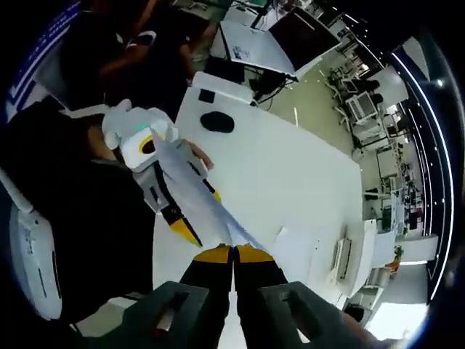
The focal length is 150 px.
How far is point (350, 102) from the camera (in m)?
1.951
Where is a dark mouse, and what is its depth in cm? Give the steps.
Position in the image: (217, 122)
Opposite edges: (200, 122), (234, 122)
Span in the image = 234 - 200 = 34 px
Physical span ~ 10.2 cm
Depth = focal length * physical span / span in the image = 150 * 10.2 / 34 = 45.0 cm
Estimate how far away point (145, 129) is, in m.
0.129
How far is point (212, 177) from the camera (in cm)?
41.2
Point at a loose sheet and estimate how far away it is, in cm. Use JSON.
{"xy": [301, 247], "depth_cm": 48.9}
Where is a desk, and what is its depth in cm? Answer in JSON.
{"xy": [290, 174], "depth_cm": 52.4}
